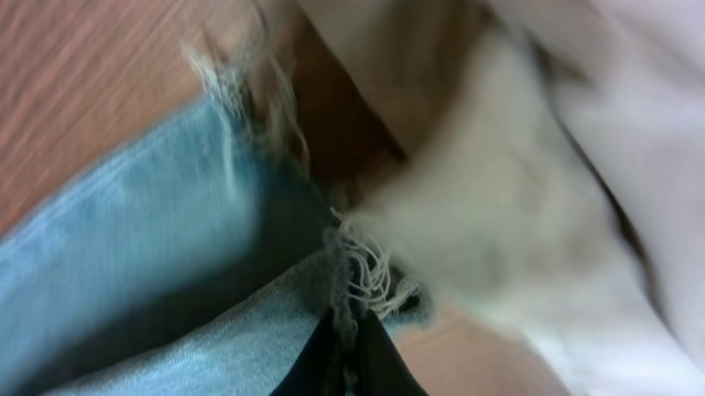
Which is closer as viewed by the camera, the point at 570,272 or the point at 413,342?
the point at 570,272

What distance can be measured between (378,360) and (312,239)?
79 mm

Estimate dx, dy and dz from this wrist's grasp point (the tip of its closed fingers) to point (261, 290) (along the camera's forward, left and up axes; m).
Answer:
(0.053, 0.036, -0.004)

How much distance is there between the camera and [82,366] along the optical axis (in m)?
0.173

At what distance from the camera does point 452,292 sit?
0.106 meters

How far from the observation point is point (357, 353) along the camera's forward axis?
2.95 inches

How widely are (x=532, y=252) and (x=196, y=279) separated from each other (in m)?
0.128

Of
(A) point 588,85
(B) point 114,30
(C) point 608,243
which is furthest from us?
(B) point 114,30

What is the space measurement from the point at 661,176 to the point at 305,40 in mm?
97

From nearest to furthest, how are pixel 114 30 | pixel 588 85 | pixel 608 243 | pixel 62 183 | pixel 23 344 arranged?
pixel 588 85 < pixel 608 243 < pixel 114 30 < pixel 62 183 < pixel 23 344

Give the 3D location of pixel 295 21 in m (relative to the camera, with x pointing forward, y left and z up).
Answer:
(0.108, 0.016, 0.053)

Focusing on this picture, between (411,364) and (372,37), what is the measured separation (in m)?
0.171

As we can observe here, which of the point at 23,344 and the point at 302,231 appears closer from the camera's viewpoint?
the point at 302,231

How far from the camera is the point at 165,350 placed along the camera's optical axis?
0.531ft

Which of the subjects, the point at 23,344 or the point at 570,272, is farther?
the point at 23,344

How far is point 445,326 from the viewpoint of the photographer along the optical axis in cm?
17.7

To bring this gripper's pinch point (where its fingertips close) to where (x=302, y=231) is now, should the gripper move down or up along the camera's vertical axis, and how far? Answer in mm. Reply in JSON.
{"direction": "up", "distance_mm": 21}

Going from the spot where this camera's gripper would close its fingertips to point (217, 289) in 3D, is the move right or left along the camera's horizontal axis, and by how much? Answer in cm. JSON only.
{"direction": "left", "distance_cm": 5.5}

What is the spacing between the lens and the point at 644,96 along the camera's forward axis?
0.208ft

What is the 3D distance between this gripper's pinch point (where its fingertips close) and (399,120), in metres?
0.060

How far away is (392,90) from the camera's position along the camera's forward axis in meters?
0.099

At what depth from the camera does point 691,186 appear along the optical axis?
0.239ft

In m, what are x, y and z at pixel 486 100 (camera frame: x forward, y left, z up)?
(0.068, -0.026, 0.018)

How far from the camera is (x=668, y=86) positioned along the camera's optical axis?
0.063m

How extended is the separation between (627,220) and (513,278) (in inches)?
1.16

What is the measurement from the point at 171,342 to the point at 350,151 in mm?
120

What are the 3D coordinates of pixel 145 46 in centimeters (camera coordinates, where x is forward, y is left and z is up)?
(11.2, 6.5, 4.8)
